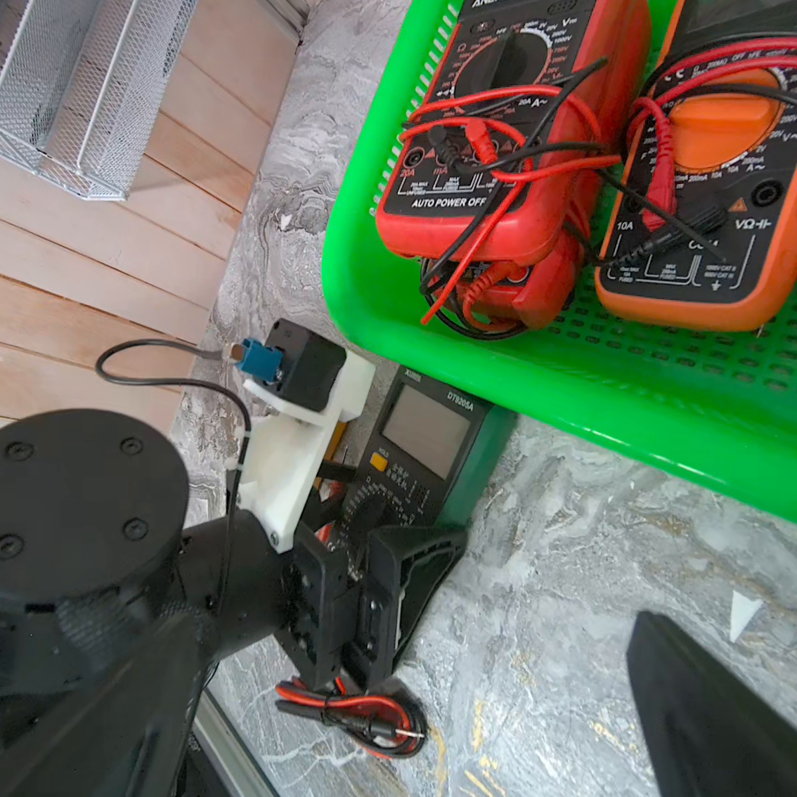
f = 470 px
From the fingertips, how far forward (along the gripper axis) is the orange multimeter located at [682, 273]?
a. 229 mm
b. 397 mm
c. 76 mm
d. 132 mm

d

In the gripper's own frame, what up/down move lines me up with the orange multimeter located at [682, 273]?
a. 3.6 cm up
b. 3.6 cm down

a

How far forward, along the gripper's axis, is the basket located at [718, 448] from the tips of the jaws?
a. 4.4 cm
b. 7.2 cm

a

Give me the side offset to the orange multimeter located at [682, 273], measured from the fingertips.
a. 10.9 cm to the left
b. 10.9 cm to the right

b

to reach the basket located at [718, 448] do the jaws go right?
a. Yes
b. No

a

